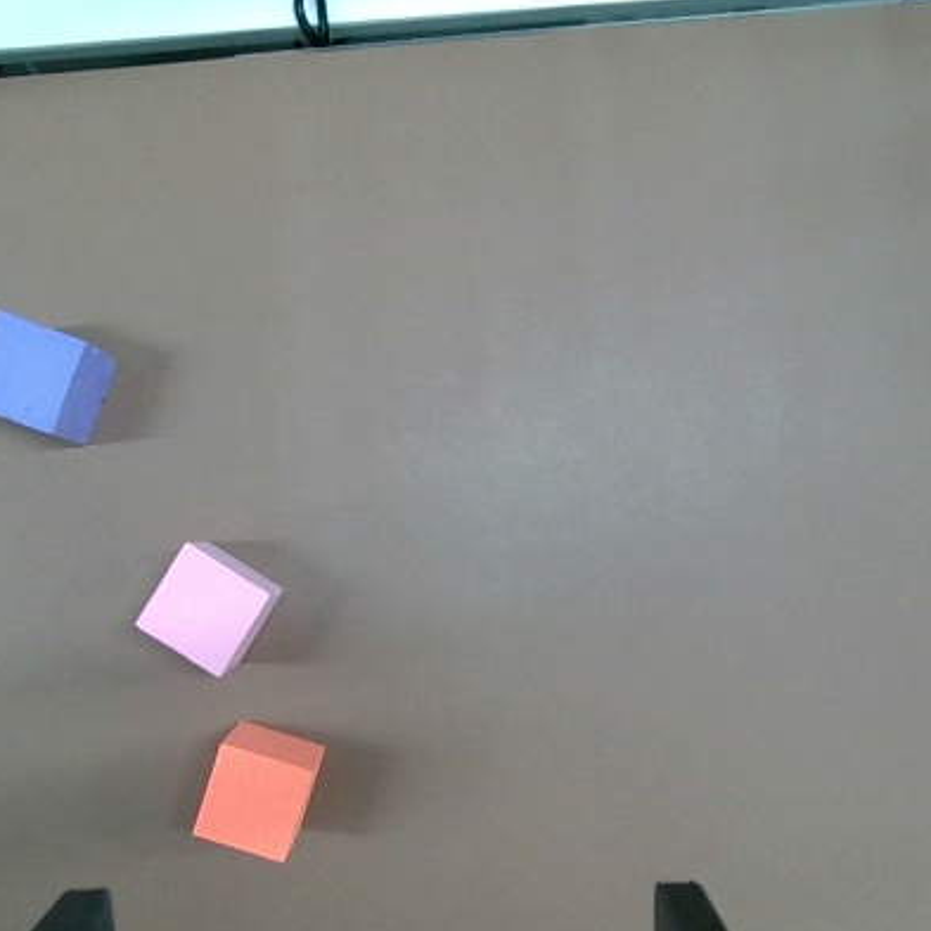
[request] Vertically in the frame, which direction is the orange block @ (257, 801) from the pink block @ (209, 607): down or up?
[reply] Down.
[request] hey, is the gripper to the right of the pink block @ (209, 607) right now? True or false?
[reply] True.
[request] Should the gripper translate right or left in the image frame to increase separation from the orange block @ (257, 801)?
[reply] Right.
